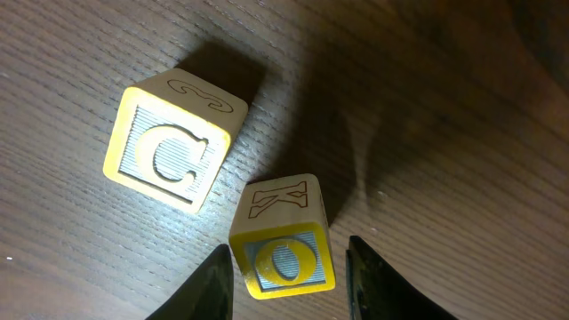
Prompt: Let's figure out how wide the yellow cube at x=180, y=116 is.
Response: 3 centimeters.

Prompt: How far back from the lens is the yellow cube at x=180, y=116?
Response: 7 centimeters.

